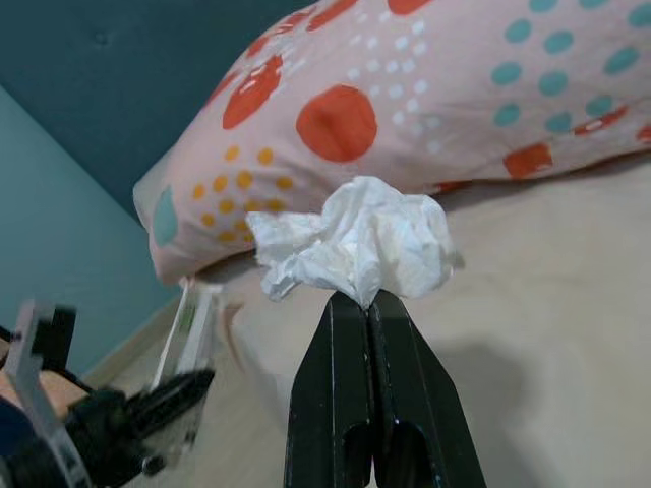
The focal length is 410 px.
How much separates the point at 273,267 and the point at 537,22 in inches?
8.37

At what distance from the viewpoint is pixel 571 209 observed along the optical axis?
249mm

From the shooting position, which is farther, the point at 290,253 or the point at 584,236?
the point at 584,236

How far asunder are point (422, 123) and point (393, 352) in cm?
21.7

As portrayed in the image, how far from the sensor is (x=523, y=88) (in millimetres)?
241

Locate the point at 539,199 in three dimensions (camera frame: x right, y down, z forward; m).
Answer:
(0.140, -0.026, 0.270)

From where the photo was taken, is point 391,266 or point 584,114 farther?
point 584,114

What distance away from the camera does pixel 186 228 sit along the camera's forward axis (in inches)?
14.22

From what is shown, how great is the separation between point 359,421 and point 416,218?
0.073 metres

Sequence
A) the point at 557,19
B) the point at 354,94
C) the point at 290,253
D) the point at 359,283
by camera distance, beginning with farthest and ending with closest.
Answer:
the point at 354,94
the point at 557,19
the point at 290,253
the point at 359,283

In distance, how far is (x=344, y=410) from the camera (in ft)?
0.217

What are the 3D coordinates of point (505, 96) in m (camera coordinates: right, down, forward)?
(0.107, -0.086, 0.245)

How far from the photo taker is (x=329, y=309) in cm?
9.2

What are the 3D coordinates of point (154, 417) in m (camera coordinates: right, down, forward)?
(-0.113, 0.117, 0.270)

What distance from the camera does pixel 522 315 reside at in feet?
0.693

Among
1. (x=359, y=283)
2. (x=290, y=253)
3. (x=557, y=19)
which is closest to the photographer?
(x=359, y=283)

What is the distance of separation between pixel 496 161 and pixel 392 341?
22.5 cm

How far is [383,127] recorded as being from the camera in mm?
274

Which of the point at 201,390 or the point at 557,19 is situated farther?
the point at 201,390

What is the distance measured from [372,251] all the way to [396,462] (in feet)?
0.180

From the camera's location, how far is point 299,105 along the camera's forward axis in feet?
0.989

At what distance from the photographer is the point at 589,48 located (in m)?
0.223

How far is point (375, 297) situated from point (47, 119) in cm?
105.4
